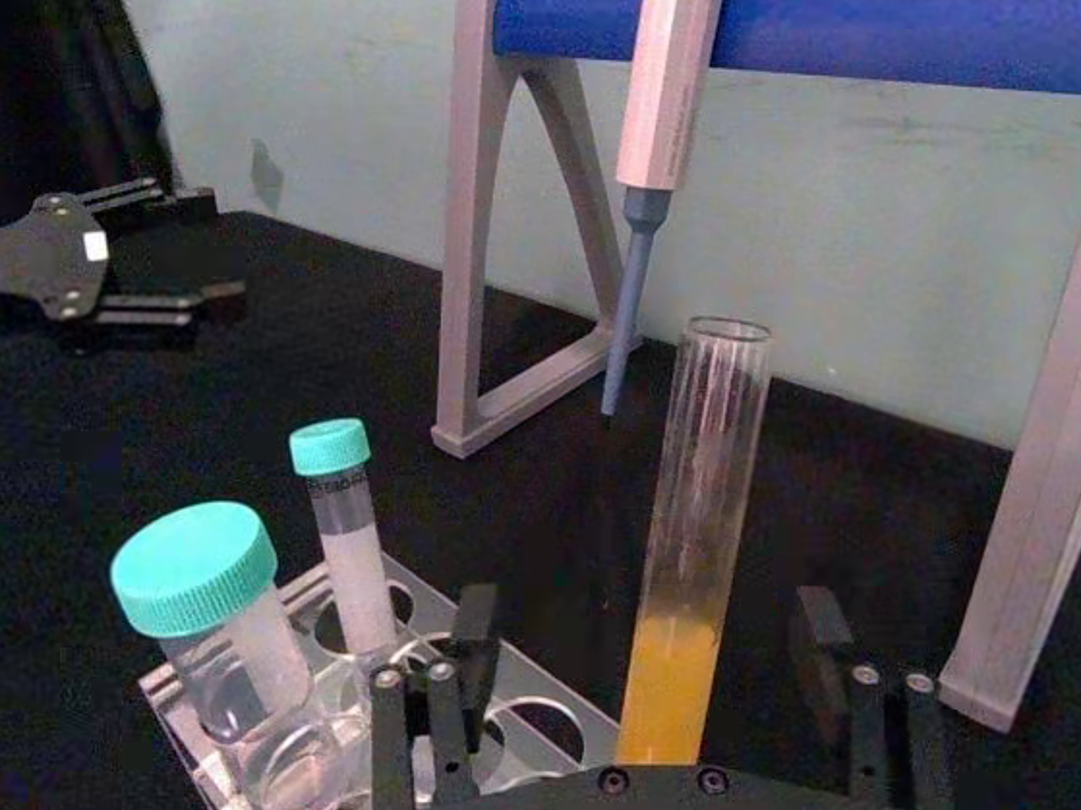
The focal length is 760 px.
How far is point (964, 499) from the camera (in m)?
0.368
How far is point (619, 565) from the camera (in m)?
0.343
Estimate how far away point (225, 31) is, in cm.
73.1
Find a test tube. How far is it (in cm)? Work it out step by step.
Position in the image: (722, 374)
Edge pixels: (651, 536), (735, 550)
Size in pixels = √((735 - 651)² + (550 - 536)²) = 85 px
Actual size ≈ 1.6 cm
Distance from the camera = focal length · actual size / size in pixels = 760 · 1.6 / 85 = 14.3 cm
